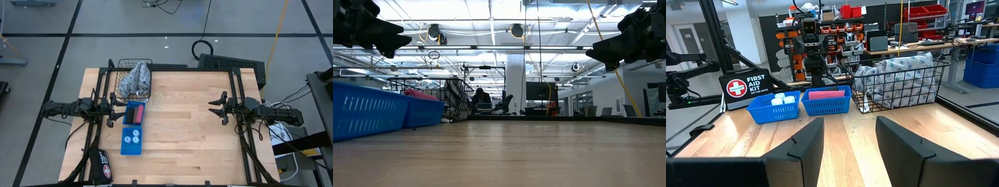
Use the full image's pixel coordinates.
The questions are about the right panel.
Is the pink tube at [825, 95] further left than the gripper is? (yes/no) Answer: Yes.
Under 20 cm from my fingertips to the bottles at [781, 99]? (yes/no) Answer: No.
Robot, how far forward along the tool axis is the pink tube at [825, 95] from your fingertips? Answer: 14.7 in.
